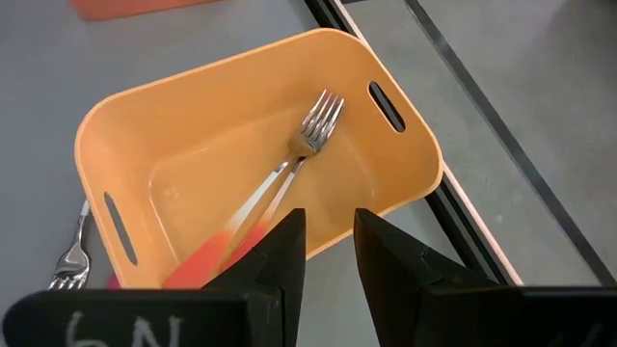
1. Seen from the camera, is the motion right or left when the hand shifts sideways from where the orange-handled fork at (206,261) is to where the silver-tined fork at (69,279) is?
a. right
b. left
b. left
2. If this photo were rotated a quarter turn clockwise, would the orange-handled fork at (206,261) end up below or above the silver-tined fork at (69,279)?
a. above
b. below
b. below
